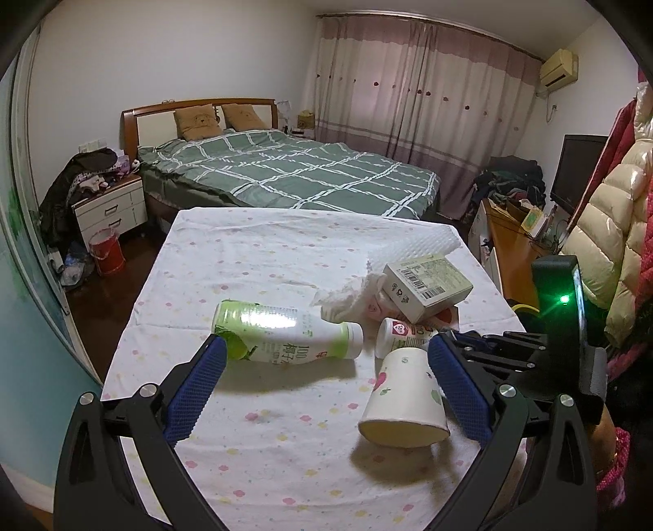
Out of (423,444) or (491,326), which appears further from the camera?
(491,326)

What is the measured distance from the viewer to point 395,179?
62.68 inches

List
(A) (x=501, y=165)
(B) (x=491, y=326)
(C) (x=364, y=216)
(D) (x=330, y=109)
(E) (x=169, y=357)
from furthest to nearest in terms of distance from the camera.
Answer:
(D) (x=330, y=109) → (A) (x=501, y=165) → (C) (x=364, y=216) → (B) (x=491, y=326) → (E) (x=169, y=357)

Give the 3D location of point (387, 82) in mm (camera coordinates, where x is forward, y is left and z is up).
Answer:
(2401, -785, 2309)

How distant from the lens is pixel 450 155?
97.28 inches

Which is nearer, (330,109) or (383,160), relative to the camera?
(383,160)

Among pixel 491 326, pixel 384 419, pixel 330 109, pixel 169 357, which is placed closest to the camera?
pixel 384 419

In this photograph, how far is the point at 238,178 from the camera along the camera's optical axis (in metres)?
1.204

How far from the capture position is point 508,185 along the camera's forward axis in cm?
171.5

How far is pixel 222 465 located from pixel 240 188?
1156 millimetres

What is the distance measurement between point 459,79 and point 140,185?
10.990 feet

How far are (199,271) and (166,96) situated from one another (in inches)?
88.56

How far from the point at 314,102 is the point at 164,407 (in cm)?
374.5

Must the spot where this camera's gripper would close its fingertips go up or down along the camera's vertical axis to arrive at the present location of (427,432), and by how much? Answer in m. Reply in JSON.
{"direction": "down", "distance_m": 0.086}

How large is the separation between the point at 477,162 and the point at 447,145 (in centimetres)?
40.9

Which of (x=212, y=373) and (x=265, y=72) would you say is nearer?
(x=212, y=373)

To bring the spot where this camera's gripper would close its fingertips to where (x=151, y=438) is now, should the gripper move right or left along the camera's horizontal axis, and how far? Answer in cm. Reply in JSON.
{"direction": "left", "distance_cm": 4.7}

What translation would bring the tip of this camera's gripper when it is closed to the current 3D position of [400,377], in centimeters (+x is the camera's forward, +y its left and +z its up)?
(5.3, -6.2, -5.2)

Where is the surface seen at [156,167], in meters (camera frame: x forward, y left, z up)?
(1.347, 1.160, 0.701)

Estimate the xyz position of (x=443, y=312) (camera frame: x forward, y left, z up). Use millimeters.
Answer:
(286, -148, -54)

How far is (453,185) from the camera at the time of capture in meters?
2.601

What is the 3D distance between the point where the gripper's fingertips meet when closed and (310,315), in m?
0.120

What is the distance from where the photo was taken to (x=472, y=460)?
168 mm

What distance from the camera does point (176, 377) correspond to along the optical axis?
75 millimetres

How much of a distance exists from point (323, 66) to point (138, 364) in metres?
3.756

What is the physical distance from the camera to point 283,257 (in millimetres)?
400

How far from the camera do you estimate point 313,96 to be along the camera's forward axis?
9.577ft
